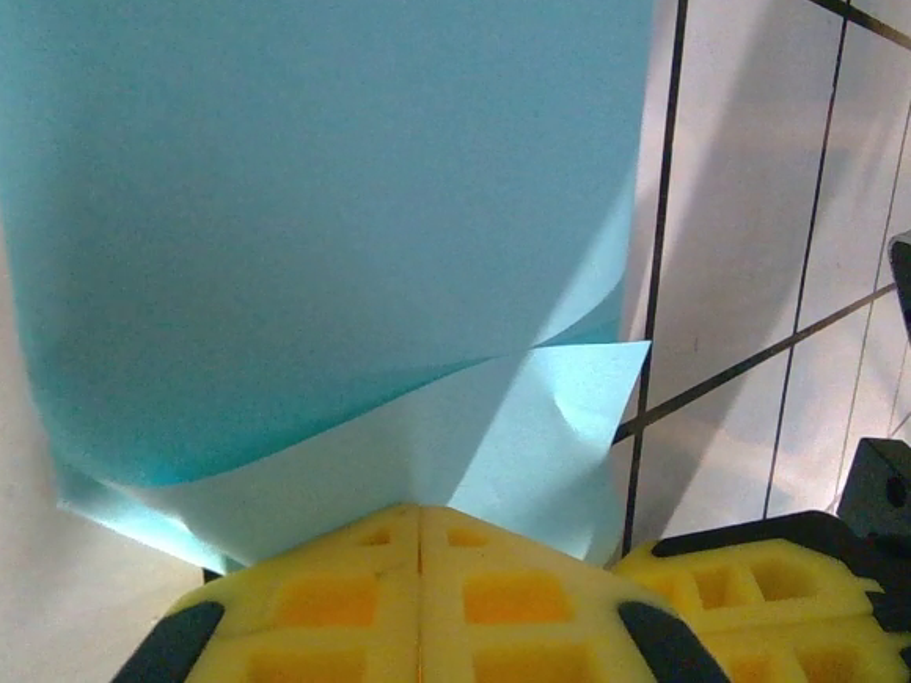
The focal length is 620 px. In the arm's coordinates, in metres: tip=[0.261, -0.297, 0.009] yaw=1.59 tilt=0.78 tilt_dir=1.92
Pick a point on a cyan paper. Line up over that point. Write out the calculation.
Cyan paper: at (332, 197)
Spot straight below the gripper: (407, 531)
Offset right in the image ~ -0.013 m
Offset up in the image ~ 0.050 m
Image right, in the arm's axes = (cos(yaw), sin(yaw)) = (cos(1.59), sin(1.59)) = (-0.019, 1.000)
Image up, in the arm's axes = (-sin(yaw), cos(yaw)) = (-1.000, -0.019)
Move = offset right * image right + offset up * image up = -0.013 * (-0.019, 1.000) + 0.050 * (-1.000, -0.019) = (-0.050, -0.014) m
New position = tip + move = (0.261, -0.297) + (-0.050, -0.014) = (0.211, -0.311) m
Distance to move = sqrt((-0.050)**2 + (-0.014)**2) = 0.052 m
Already lined up (within 0.02 m)? 0.052 >= 0.02, so no
